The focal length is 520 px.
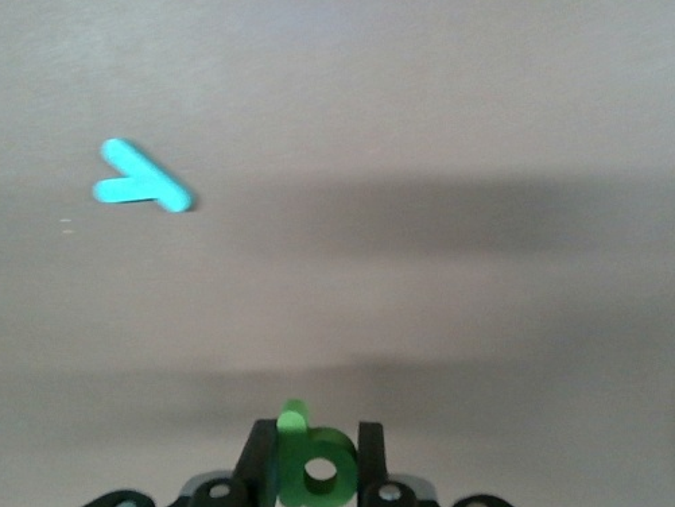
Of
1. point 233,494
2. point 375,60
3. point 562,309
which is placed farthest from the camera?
point 562,309

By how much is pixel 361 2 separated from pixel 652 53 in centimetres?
10.8

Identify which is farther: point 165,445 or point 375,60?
point 165,445

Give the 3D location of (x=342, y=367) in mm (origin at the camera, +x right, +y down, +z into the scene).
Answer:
(2, 48, 217)

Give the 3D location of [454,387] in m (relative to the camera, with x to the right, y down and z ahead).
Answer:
(0.050, 0.057, 0.219)

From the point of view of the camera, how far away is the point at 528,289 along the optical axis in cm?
20.8

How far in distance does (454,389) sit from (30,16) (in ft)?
0.70

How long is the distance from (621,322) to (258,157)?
0.532 ft

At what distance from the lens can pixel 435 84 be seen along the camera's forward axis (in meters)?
0.19

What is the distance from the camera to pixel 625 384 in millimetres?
218

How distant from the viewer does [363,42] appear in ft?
0.61

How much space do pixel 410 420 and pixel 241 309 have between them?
3.39 inches

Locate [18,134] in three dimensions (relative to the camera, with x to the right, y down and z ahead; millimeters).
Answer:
(-118, -44, 195)

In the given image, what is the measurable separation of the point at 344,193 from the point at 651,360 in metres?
0.15

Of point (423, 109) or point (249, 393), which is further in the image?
point (249, 393)

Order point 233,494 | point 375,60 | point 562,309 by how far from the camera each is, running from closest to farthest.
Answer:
point 233,494 → point 375,60 → point 562,309

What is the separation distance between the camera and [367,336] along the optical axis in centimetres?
21.3

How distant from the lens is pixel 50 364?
0.22 m

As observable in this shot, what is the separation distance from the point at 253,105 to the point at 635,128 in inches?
5.63

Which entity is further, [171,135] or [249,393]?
[249,393]

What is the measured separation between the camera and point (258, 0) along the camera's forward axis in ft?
0.60

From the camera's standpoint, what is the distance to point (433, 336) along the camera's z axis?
21.3 centimetres

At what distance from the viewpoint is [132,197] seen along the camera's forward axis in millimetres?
194
